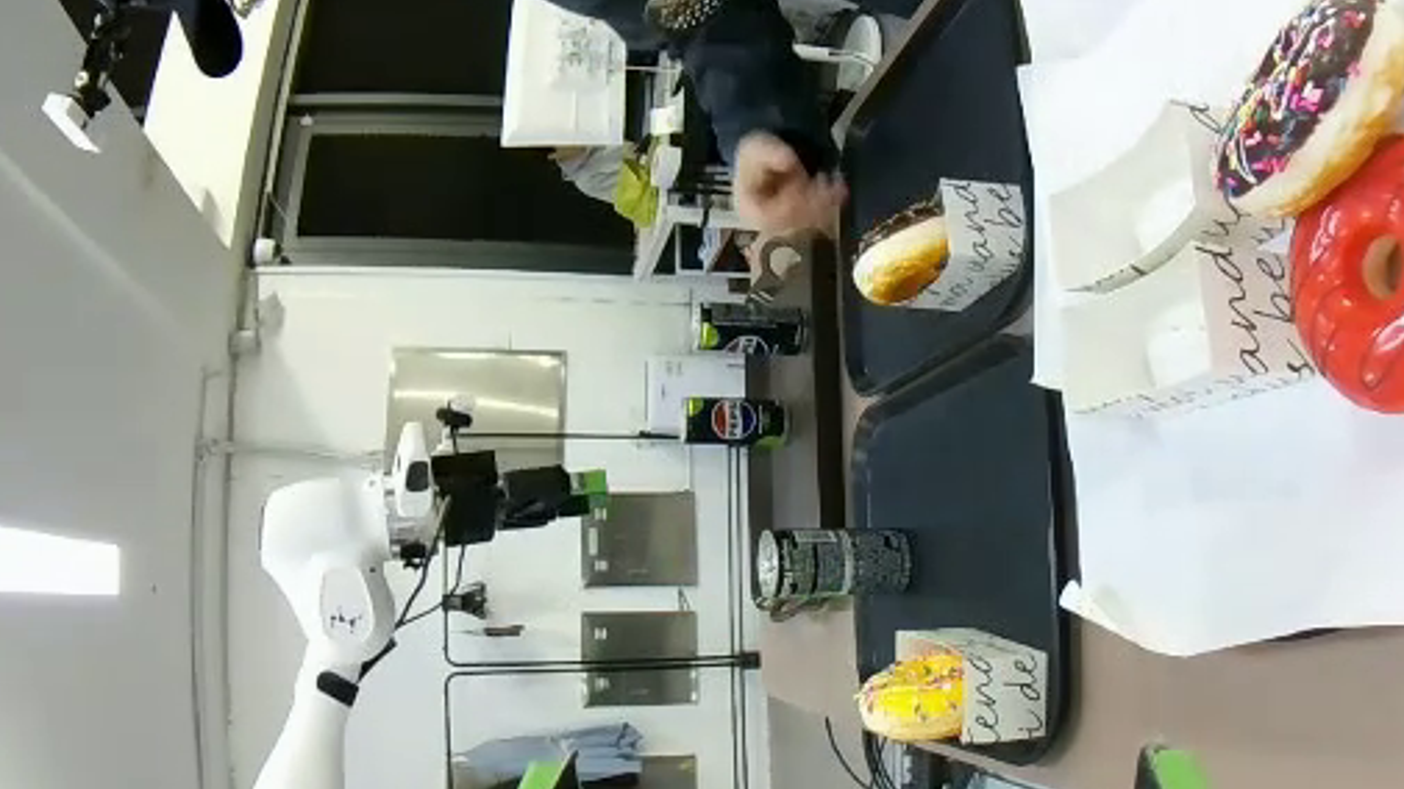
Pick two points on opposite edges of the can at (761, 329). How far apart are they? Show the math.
Real span ~ 11.9 cm
Edges: (693, 329), (807, 329)
Span in pixels = 807 - 693 = 114 px
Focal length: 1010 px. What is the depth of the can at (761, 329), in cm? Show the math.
Distance from the camera = focal length * real span / span in pixels = 1010 * 11.9 / 114 = 105.4 cm
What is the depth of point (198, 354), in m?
2.84
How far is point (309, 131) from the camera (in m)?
3.45
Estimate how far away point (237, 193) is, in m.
3.10
